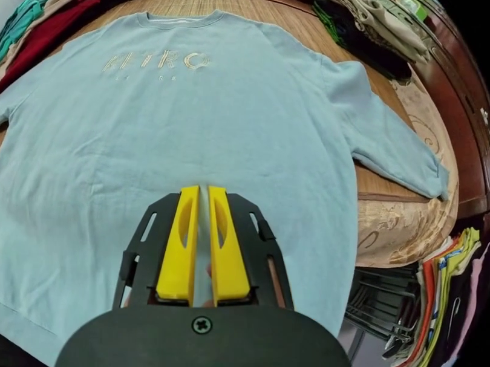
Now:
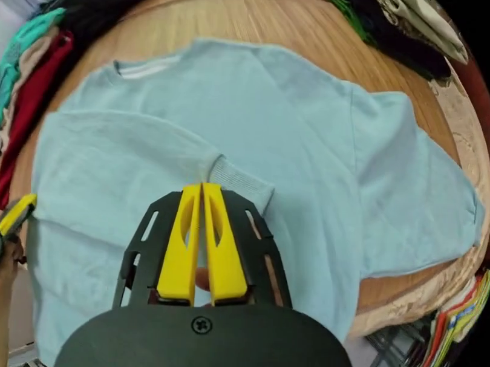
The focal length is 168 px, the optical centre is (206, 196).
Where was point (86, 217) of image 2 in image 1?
[95, 101]
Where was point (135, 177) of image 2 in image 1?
[159, 71]
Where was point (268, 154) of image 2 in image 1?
[266, 71]
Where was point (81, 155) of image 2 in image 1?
[101, 62]
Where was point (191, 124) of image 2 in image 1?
[210, 50]
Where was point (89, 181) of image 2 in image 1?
[107, 76]
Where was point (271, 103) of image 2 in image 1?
[267, 51]
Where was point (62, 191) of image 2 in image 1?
[68, 89]
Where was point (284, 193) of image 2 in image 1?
[279, 91]
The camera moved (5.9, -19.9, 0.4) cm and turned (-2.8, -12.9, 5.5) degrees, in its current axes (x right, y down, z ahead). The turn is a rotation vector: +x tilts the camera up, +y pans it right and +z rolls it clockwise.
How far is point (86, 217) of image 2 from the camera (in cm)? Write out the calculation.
Match in image 1: (95, 101)
Lens distortion: too large to triangulate
Depth by eye ~ 25.6 cm
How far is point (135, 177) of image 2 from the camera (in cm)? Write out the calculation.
Match in image 1: (159, 71)
Lens distortion: too large to triangulate
Depth by eye ~ 24.4 cm
